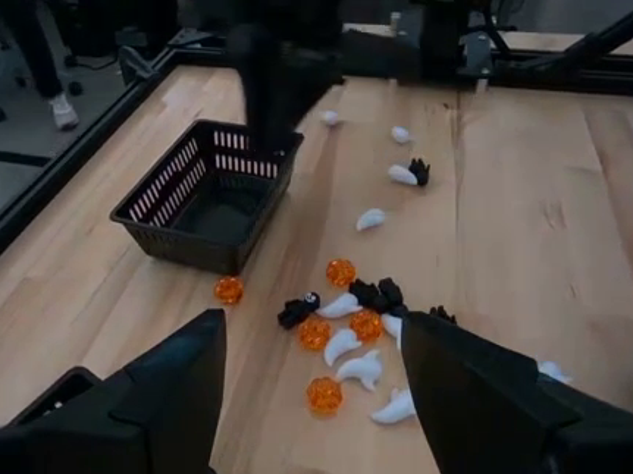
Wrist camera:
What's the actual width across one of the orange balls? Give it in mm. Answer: 24 millimeters
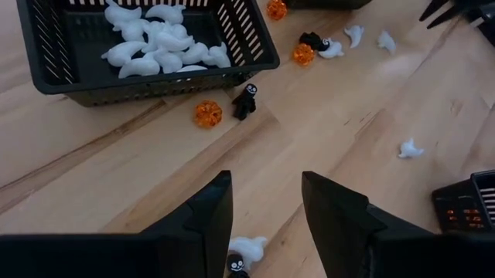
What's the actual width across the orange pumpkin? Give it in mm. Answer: 23 millimeters
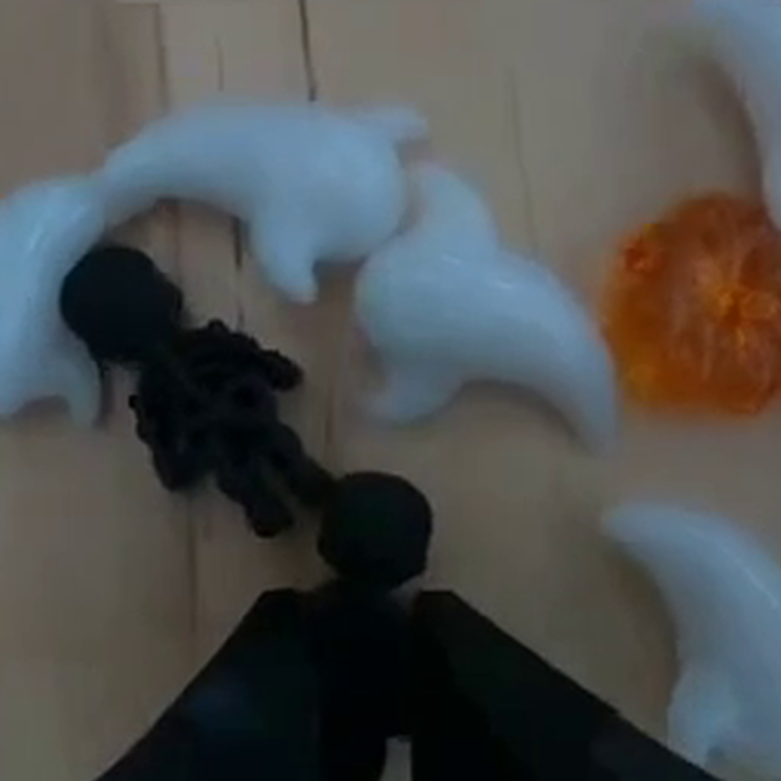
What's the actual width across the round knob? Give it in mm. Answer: 12 millimeters
